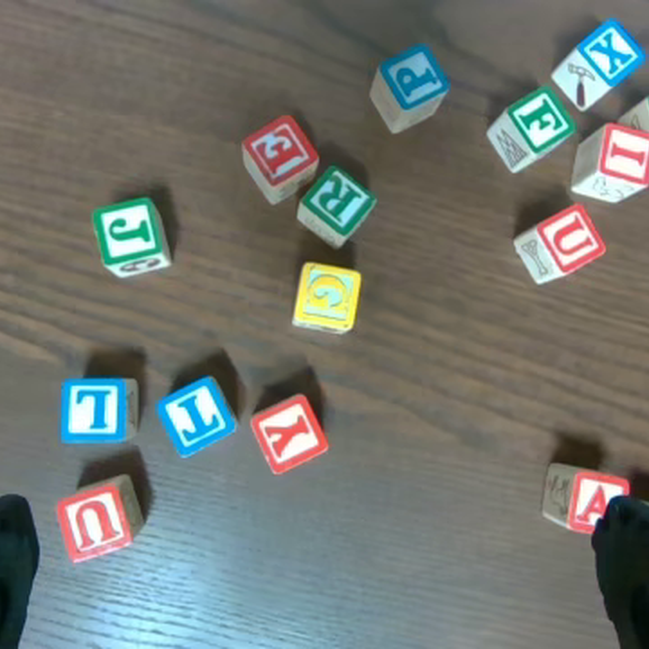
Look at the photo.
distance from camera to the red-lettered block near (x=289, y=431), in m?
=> The camera is 0.286m from the red-lettered block near (x=289, y=431).
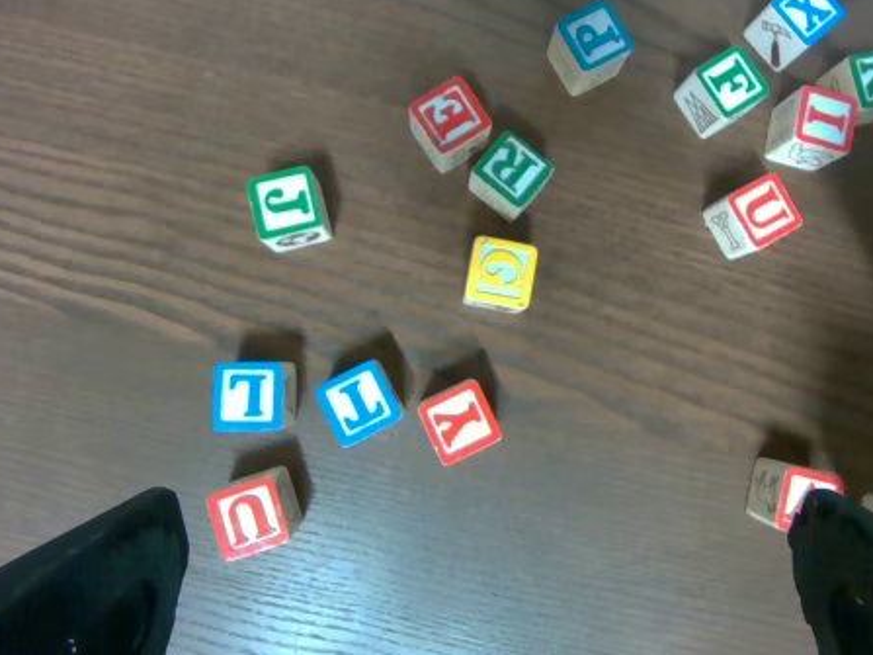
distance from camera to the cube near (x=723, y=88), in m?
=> The camera is 0.311m from the cube near (x=723, y=88).
